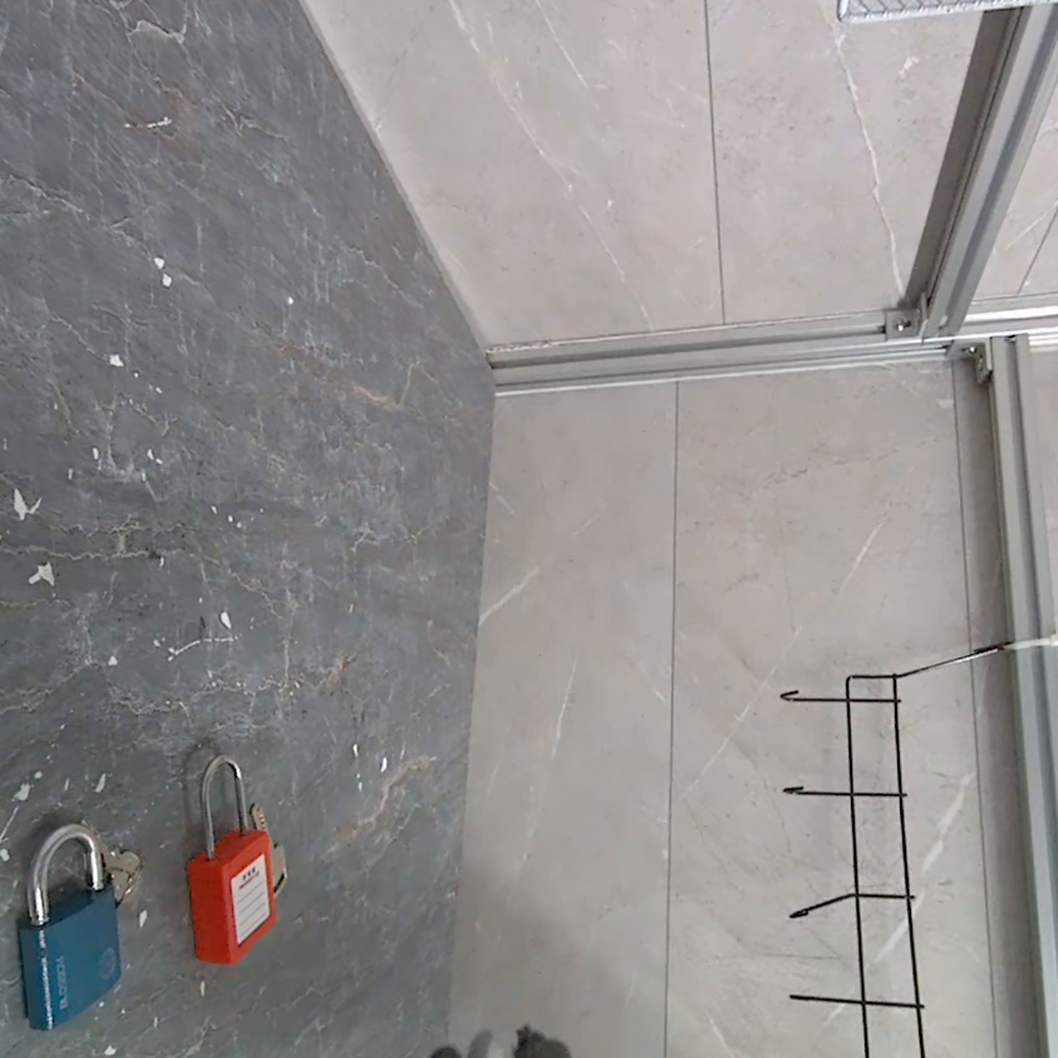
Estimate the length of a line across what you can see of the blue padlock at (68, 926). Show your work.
Actual span ≈ 3.3 cm
Edges: (22, 928), (117, 924)
Span in the image = √((117 − 22)² + (928 − 924)²) = 95 px
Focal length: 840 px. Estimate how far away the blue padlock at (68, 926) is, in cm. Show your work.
Depth = focal length × actual span / span in the image = 840 × 3.3 / 95 = 29.2 cm
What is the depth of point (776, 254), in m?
0.720
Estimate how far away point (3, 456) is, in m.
0.289
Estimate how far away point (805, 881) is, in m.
0.717
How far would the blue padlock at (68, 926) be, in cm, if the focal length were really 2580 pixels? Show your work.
Depth = focal length × actual span / span in the image = 2580 × 3.3 / 95 = 89.6 cm
